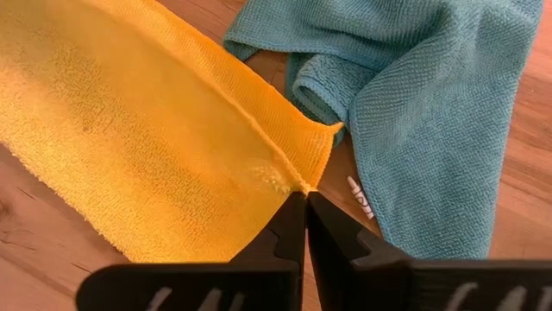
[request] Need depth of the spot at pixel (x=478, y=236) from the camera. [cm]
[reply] About 14.7 cm from the camera.
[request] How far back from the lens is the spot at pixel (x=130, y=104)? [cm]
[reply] The camera is 17.8 cm from the spot at pixel (x=130, y=104).
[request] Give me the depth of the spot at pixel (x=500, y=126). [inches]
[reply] Roughly 5.8 in from the viewpoint.
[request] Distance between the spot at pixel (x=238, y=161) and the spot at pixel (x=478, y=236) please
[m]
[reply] Around 0.136 m.
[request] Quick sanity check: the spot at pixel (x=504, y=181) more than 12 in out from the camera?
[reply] no
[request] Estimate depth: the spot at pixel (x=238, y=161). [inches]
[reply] Close to 6.4 in.
